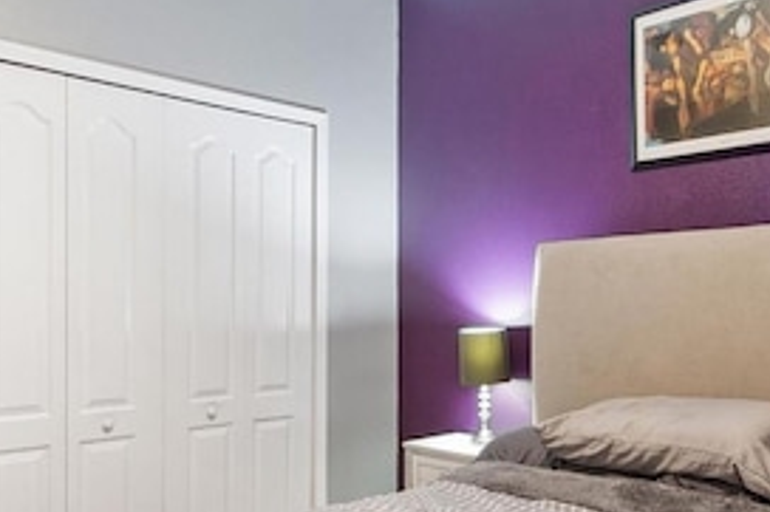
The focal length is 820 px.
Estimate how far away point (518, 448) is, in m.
2.633
